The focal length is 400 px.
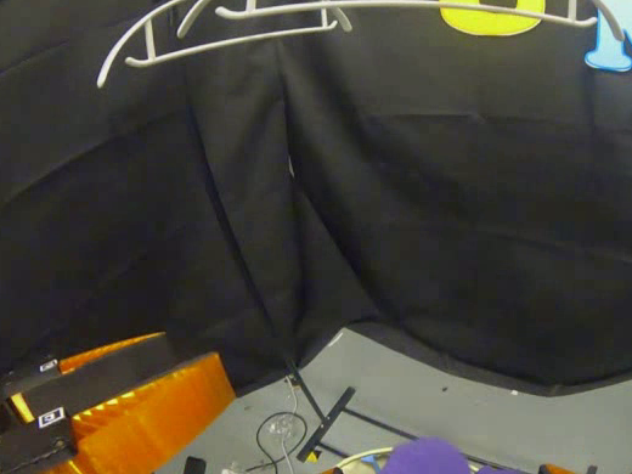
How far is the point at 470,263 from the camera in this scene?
115.5cm

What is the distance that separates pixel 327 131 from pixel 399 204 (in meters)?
0.343

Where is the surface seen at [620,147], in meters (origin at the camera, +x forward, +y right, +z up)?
(0.713, 0.698, 0.287)

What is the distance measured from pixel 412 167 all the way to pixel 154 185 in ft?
2.908

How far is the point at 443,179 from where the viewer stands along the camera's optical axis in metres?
1.070

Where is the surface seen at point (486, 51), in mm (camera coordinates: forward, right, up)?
(827, 377, 555)

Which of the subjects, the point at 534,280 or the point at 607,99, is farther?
the point at 534,280

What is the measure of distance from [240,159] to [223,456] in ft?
4.164

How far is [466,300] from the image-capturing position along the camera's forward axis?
1.234m

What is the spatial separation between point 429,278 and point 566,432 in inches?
32.95

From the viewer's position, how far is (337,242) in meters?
1.372

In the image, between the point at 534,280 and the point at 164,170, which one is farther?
the point at 164,170

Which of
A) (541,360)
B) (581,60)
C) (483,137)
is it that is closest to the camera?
(581,60)

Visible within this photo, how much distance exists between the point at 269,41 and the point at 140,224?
30.07 inches

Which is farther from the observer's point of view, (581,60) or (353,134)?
(353,134)

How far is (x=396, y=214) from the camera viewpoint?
1219 millimetres

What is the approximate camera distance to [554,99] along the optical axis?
0.777 meters

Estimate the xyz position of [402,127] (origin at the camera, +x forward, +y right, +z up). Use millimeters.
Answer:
(1053, 225, 358)

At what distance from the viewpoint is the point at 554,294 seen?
39.77 inches

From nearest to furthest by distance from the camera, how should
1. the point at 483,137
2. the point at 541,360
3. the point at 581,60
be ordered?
the point at 581,60 < the point at 483,137 < the point at 541,360

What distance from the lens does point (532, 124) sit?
843mm

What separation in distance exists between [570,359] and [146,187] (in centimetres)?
163.8

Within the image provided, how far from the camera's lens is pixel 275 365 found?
1769 millimetres
